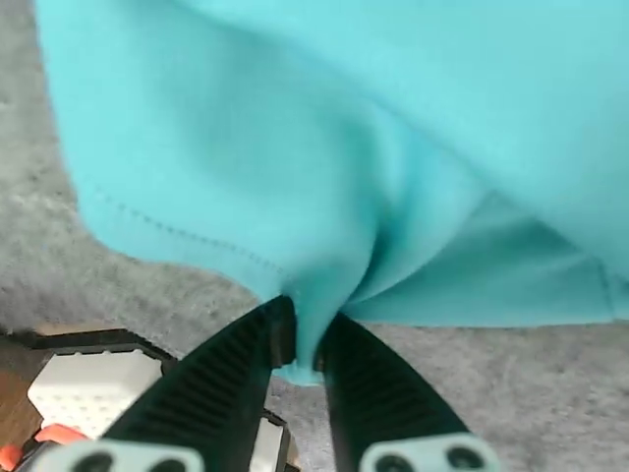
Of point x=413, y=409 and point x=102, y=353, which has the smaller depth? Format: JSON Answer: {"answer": "point x=413, y=409"}
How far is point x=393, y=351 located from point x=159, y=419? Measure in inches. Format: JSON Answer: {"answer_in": 2.1}
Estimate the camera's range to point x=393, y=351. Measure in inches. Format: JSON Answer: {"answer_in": 4.1}
